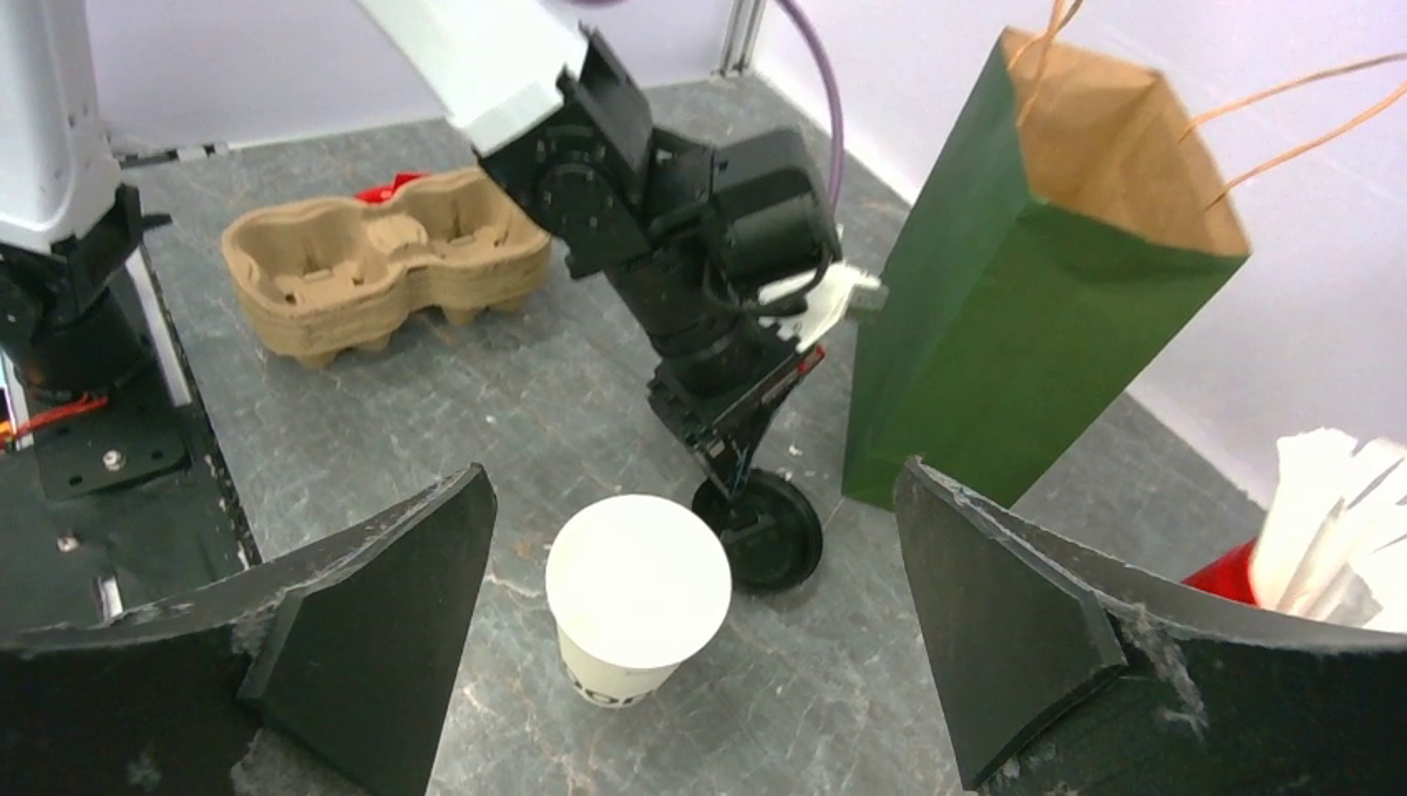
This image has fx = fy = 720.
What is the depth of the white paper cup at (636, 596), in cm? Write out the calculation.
Physical span ≈ 8.7 cm
Endpoints: (555, 618), (729, 573)
Apparent span = sqrt((729 - 555)^2 + (618 - 573)^2) = 180 px
Distance = focal length * physical span / apparent span = 720 * 8.7 / 180 = 34.8 cm
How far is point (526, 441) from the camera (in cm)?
50.8
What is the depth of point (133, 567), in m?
0.398
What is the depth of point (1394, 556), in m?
0.315
